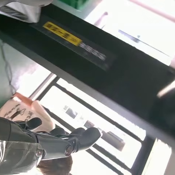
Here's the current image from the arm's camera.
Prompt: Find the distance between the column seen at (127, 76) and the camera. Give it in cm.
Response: 34 cm.

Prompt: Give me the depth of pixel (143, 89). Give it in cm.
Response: 33 cm.

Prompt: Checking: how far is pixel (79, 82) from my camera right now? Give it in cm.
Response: 33 cm.

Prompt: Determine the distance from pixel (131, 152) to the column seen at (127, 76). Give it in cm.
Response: 249 cm.

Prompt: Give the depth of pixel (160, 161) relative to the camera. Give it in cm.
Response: 250 cm.

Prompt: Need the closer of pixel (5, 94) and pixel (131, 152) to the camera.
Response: Pixel (5, 94).

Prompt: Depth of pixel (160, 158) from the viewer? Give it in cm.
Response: 251 cm.

